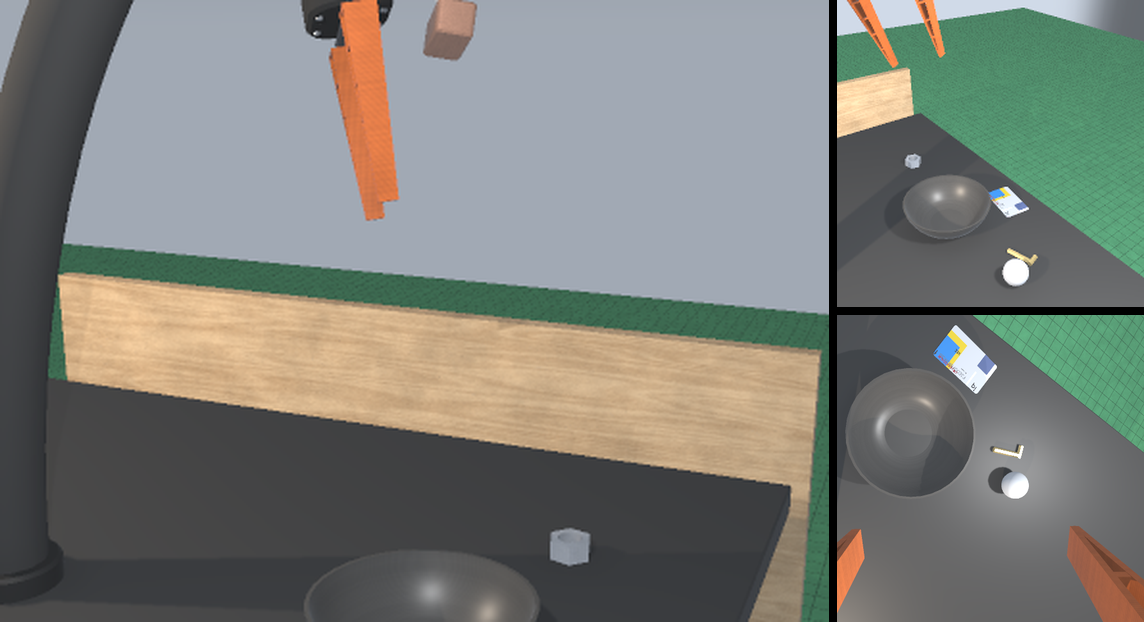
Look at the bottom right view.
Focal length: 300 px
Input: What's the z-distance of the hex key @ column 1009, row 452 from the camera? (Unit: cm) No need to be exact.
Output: I'd say 48 centimeters.
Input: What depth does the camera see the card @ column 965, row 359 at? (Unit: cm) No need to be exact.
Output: Approximately 43 centimeters.
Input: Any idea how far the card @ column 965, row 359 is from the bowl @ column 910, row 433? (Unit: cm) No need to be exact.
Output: It comes to 13 centimeters.
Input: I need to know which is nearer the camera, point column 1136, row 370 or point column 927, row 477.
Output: Point column 927, row 477 is closest.
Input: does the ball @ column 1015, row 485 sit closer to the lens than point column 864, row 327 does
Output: No.
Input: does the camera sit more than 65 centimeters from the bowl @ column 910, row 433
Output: No.
